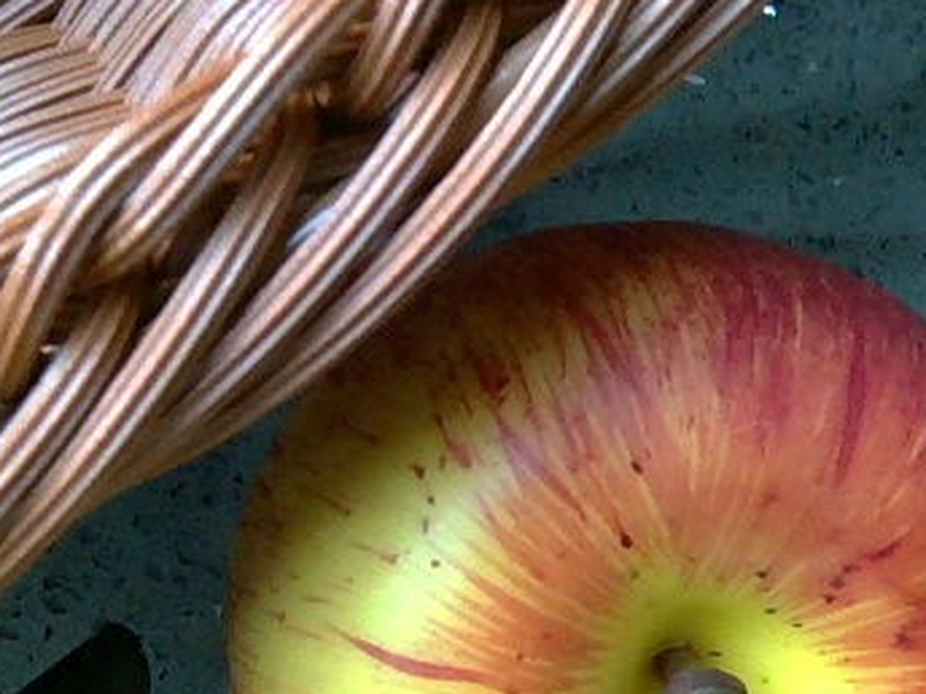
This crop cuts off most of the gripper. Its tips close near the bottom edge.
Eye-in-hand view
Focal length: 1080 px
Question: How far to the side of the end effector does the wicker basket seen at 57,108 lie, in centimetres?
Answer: 4.1 centimetres to the left.

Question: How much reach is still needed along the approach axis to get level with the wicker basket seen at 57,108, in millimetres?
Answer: 7 millimetres.

